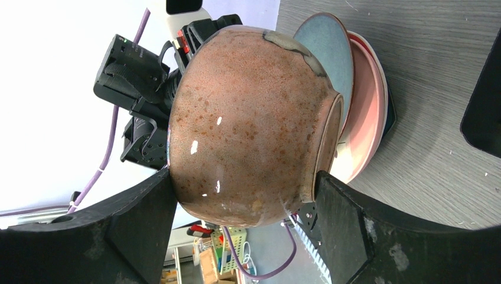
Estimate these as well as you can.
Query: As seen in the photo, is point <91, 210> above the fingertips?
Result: no
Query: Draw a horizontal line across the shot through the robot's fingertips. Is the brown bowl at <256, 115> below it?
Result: no
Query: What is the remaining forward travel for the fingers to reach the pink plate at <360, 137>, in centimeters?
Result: 11.7
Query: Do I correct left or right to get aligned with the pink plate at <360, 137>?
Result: right
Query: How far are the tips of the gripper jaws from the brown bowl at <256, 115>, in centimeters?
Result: 4.9
